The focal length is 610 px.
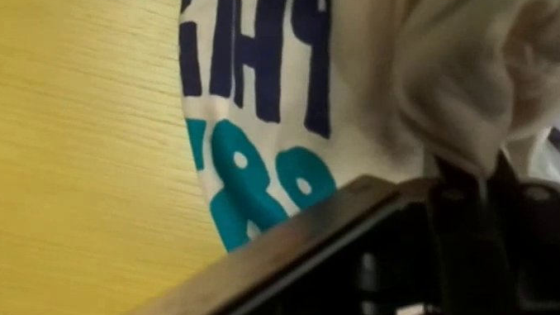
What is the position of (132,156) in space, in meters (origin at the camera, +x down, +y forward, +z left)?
(-0.001, 0.386, 0.088)

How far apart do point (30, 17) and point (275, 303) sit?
0.298m

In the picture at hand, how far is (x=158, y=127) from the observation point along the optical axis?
14.78 inches

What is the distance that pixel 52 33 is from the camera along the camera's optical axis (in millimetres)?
350

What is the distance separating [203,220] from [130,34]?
0.421 ft

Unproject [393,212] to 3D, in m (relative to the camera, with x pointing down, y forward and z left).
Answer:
(0.011, 0.117, -0.022)

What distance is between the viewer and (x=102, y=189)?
15.65 inches

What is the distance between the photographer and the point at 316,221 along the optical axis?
11.7cm

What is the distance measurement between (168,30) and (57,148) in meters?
0.103

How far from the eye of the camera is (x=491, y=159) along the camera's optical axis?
0.137m

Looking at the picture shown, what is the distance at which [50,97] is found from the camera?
0.369m

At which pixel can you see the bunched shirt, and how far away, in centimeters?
(361, 16), 14.4 centimeters

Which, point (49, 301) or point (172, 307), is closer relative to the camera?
point (172, 307)

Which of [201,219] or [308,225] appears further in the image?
[201,219]

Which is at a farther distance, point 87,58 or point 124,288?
point 124,288

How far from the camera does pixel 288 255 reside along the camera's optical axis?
105 mm

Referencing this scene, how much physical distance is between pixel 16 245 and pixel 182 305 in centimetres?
36.0

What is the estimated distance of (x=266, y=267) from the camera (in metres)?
0.103
